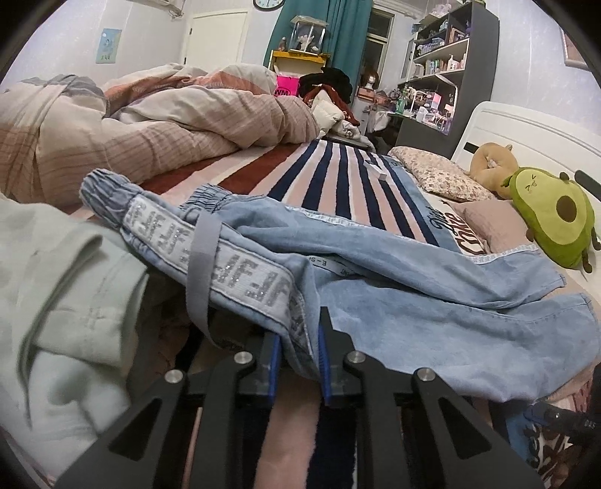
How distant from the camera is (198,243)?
0.104 metres

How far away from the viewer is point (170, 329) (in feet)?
0.527

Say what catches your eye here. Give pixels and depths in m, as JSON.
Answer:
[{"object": "light blue denim pants", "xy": [432, 301], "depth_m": 0.252}]

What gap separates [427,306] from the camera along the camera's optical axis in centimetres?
24.7

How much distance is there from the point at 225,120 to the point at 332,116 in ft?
4.400

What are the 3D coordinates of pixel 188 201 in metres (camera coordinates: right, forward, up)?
(-0.159, 0.303, 0.075)

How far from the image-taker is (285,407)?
0.145 m

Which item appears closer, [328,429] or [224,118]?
[328,429]

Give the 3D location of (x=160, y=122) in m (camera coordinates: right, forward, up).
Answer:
(-0.308, 0.388, 0.291)

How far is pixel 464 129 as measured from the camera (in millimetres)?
1013

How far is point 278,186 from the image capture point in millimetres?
492

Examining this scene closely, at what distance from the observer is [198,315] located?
0.327ft

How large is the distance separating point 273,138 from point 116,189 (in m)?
0.710

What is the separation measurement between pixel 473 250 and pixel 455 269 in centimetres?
23.0

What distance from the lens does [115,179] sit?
110mm

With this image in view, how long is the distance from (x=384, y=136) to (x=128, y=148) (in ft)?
5.703

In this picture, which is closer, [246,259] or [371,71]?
[246,259]
